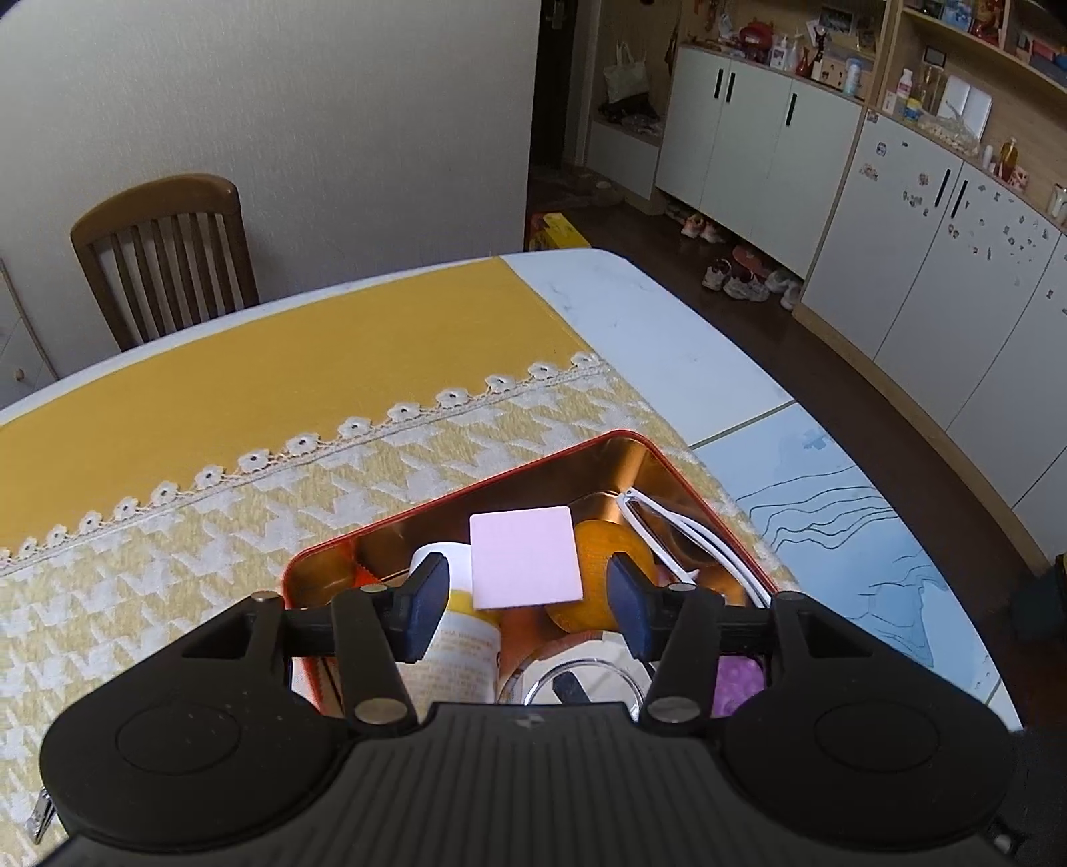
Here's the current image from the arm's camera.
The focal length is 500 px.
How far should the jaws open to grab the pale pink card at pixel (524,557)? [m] I'd estimate 0.042 m.
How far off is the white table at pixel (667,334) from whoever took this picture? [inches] The camera is 16.4 in from the white table at pixel (667,334).
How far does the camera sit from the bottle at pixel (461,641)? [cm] Maybe 18.1 cm.
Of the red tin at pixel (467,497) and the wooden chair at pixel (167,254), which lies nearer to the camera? The red tin, I think.
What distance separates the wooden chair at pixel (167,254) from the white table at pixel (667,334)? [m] Looks like 0.984 m.
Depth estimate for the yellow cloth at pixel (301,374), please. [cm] Approximately 34.5 cm.
